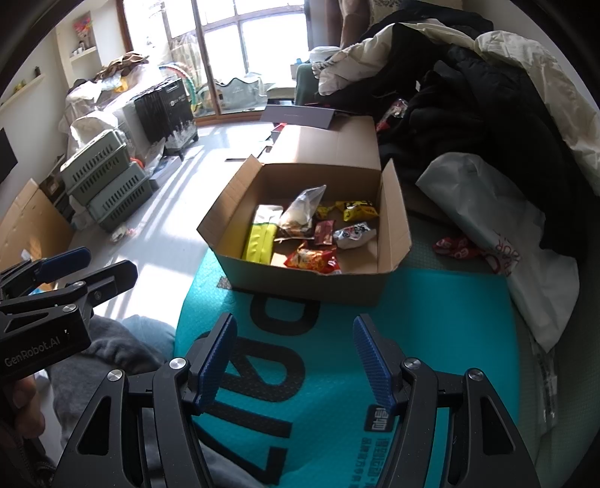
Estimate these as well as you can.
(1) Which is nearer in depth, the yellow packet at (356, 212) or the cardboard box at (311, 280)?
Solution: cardboard box
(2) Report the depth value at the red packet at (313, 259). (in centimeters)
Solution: 34.1
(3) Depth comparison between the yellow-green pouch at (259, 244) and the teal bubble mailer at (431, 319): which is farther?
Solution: yellow-green pouch
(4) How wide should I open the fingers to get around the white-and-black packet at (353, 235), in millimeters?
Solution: 38
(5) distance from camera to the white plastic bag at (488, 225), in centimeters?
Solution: 30.1
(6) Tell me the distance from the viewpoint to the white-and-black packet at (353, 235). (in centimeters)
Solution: 36.9
